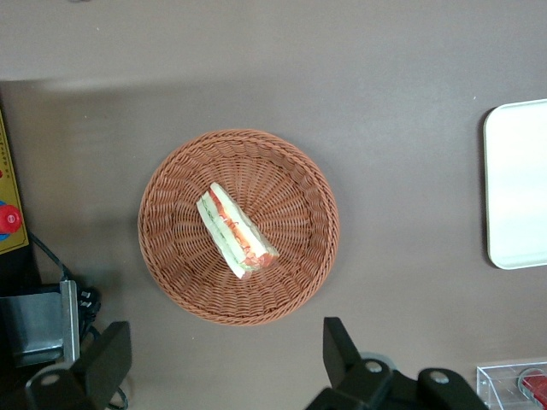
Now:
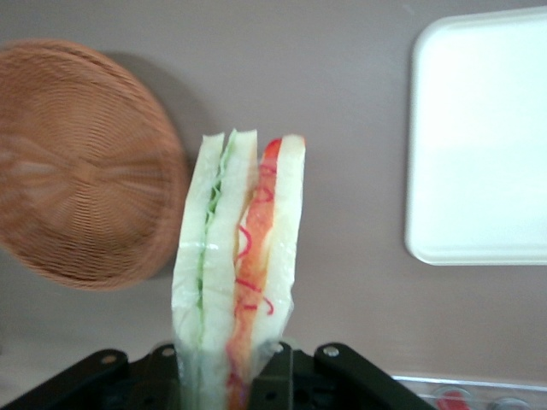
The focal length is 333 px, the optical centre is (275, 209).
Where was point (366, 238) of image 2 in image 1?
[458, 255]
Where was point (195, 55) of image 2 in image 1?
[327, 129]
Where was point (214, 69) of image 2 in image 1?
[342, 139]
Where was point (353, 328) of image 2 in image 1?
[452, 330]
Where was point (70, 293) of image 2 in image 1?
[205, 335]
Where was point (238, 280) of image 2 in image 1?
out of view
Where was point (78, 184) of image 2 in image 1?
hidden
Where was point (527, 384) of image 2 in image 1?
out of view
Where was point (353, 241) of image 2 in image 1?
[448, 258]
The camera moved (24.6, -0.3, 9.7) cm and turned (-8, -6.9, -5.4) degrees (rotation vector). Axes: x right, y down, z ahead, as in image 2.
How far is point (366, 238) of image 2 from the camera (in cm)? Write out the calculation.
Same point in image 1: (458, 255)
Lens distortion: small
Corrected for the turn = (458, 255) rotated by (8, 6.9, 5.4) degrees = (508, 230)
Shift in x = 508 − 366 = 142 px
Pixels from centre = 508 − 275 = 233 px
Depth = (focal length × move right − pixels from centre × move ahead) / shift = (333 × 24.6 − 233 × 9.7) / 142 = (8191.8 − 2260.1) / 142 = 5931.7 / 142 = 41.8 cm
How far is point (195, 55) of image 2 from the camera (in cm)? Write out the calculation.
Same point in image 1: (327, 129)
Lens distortion: small
Corrected for the turn = (327, 129) rotated by (8, 6.9, 5.4) degrees = (383, 82)
Shift in x = 383 − 195 = 188 px
Pixels from centre = 383 − 275 = 108 px
Depth = (focal length × move right − pixels from centre × move ahead) / shift = (333 × 24.6 − 108 × 9.7) / 188 = (8191.8 − 1047.6) / 188 = 7144.2 / 188 = 38.0 cm
